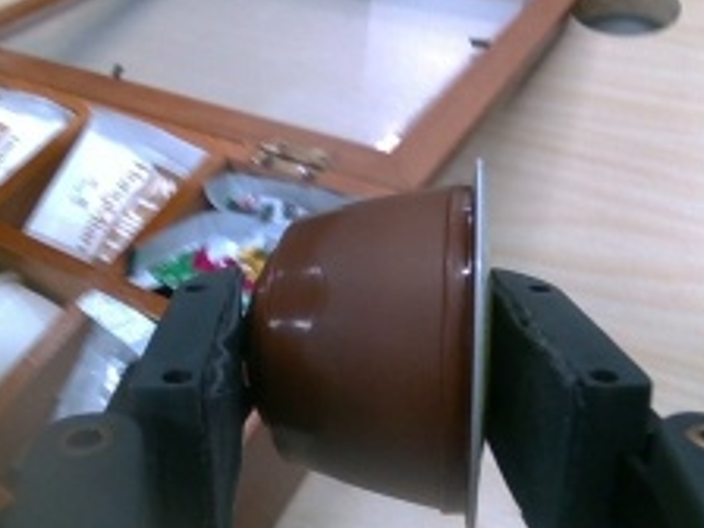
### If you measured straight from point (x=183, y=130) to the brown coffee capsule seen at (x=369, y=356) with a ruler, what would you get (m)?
roughly 0.172 m

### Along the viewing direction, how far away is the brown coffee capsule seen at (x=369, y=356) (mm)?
Approximately 86 mm.

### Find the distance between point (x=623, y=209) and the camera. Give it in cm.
26.0 cm.

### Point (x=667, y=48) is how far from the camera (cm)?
31.8 cm or so.

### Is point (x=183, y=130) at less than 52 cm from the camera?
Yep

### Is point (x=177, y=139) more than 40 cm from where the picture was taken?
Nope

